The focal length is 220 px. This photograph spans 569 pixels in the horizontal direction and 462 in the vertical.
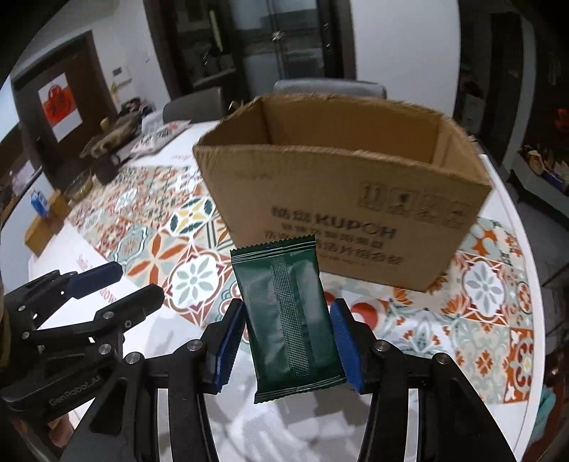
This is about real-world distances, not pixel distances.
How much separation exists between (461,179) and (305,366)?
0.458 feet

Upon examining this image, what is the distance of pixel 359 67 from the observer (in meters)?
0.877

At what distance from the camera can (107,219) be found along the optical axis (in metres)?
0.402

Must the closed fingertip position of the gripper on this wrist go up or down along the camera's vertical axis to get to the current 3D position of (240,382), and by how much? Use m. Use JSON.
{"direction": "down", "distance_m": 0.097}

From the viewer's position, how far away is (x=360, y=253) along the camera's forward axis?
0.190 metres

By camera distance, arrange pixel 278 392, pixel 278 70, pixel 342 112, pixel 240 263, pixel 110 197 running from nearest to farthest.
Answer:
1. pixel 278 392
2. pixel 240 263
3. pixel 342 112
4. pixel 110 197
5. pixel 278 70

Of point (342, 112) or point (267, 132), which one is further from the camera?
point (267, 132)

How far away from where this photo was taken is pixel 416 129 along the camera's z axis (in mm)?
197

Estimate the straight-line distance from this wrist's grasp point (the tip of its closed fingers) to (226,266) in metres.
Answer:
0.160

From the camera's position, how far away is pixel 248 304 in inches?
4.54

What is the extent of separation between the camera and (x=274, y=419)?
0.153m

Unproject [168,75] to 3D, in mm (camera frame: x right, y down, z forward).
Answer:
(-1026, -1456, 1240)

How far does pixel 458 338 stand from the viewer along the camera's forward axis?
16.6 cm

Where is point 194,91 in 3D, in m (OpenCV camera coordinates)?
(-0.894, -1.468, 1.583)

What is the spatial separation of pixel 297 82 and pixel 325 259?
61.5 centimetres

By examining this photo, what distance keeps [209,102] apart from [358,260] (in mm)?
888

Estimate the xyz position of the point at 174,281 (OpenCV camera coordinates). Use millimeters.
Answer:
(-153, 49, 264)

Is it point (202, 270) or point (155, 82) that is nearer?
point (202, 270)

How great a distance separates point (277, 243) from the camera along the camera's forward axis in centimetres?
12.9

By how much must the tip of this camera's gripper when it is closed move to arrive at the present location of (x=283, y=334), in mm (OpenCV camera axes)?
(-3, 11, -20)

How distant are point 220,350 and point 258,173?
122mm

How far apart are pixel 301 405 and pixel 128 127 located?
0.969m

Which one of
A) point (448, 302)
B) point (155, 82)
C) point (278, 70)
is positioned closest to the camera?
point (448, 302)

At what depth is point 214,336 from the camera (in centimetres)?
8.6

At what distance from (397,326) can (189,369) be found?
0.198m

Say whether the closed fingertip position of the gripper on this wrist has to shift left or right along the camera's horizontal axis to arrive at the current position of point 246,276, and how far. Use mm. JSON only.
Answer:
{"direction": "left", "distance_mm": 24}

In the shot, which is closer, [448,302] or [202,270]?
[448,302]
